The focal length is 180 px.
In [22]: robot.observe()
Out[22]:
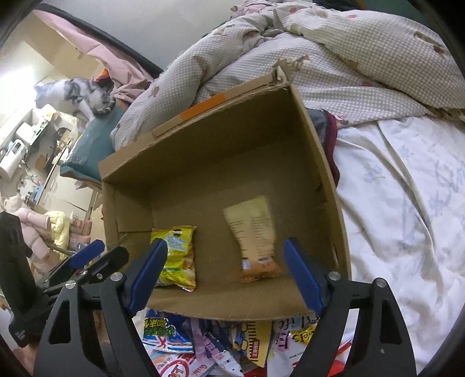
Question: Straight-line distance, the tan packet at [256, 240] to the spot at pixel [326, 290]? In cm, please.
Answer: 14.1 cm

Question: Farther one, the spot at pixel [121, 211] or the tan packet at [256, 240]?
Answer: The spot at pixel [121, 211]

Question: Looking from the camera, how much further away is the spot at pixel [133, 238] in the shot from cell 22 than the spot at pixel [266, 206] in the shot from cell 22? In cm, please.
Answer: 3.5 cm

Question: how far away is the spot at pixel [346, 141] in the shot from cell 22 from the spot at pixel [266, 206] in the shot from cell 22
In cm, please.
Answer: 15.2 cm

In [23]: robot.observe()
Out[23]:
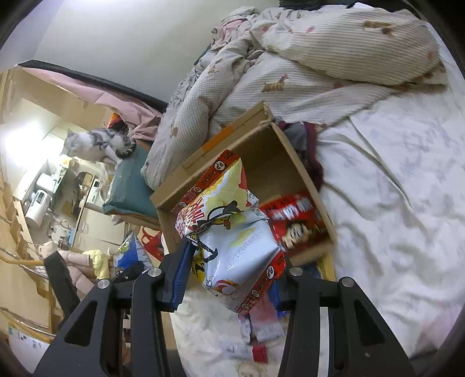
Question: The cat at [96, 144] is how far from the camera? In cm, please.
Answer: 63.1 cm

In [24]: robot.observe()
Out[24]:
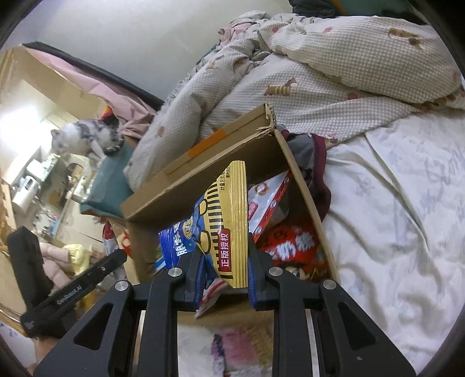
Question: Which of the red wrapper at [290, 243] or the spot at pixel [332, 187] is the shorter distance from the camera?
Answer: The red wrapper at [290, 243]

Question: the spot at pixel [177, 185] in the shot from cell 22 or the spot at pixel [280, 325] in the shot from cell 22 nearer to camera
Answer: The spot at pixel [280, 325] in the shot from cell 22

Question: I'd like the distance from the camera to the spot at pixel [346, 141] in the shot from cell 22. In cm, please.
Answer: 20.4 cm

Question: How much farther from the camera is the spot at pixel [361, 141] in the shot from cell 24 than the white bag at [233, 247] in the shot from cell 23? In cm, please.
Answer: 13.4 cm

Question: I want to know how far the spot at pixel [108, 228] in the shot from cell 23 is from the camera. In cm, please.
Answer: 229.2 cm

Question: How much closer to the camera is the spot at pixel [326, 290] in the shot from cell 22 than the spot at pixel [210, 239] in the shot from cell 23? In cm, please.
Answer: 2.8 cm

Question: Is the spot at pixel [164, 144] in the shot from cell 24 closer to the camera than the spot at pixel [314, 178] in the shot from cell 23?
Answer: Nope

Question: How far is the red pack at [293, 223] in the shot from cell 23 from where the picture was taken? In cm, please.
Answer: 24.1 cm

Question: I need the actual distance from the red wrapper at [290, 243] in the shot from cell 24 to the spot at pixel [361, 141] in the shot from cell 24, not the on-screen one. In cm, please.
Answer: 20.8 cm

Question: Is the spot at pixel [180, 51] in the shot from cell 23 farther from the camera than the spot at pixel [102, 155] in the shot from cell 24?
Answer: Yep

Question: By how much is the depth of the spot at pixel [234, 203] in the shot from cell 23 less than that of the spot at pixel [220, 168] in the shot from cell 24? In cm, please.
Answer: 11.8 cm

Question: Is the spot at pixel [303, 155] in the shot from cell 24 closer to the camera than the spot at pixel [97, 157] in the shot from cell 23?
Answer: Yep

